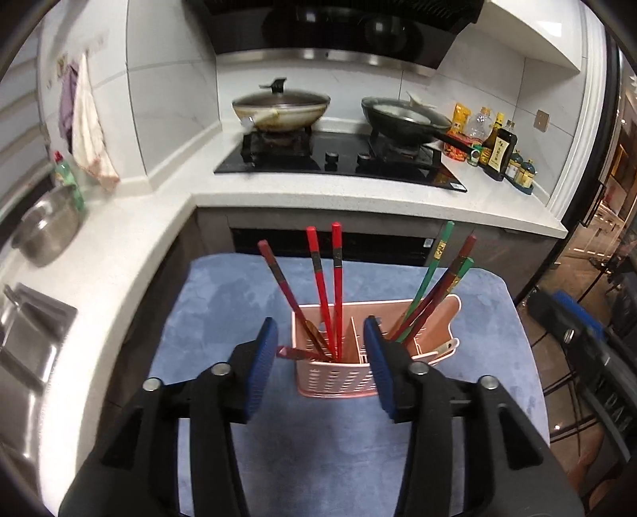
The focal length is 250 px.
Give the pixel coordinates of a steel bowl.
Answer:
[48,231]

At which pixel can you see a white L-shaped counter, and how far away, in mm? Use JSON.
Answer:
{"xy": [319, 199], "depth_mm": 564}

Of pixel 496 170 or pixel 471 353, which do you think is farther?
pixel 496 170

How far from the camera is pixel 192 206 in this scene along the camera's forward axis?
0.550 meters

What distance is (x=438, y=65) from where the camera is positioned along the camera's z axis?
652 mm

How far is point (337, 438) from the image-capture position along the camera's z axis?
0.256m

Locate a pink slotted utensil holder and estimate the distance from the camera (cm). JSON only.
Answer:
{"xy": [339, 378], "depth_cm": 23.1}

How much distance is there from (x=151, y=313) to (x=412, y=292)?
51.1 centimetres

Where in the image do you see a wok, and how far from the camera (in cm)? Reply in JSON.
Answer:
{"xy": [402, 119], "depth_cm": 60.0}

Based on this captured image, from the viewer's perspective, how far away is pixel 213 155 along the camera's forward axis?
72.1 cm

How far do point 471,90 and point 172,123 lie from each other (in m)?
1.229

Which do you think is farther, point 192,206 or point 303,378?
point 192,206

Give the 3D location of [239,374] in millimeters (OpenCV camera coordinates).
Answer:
(-28, 41, 76)

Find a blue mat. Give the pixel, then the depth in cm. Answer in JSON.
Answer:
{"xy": [223, 302], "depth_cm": 39.5}

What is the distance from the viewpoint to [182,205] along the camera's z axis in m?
0.503

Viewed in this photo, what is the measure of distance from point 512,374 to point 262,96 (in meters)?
0.947

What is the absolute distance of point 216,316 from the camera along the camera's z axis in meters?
0.375

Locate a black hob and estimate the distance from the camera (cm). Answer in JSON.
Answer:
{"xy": [339, 163], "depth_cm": 67.9}

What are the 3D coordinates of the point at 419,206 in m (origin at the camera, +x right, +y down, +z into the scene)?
(0.251, -0.130, 0.571)

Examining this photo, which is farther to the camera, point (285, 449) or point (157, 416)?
point (285, 449)

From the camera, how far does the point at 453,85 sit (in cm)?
76.9

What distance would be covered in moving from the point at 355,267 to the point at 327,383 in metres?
0.258

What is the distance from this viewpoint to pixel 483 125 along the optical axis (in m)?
0.813
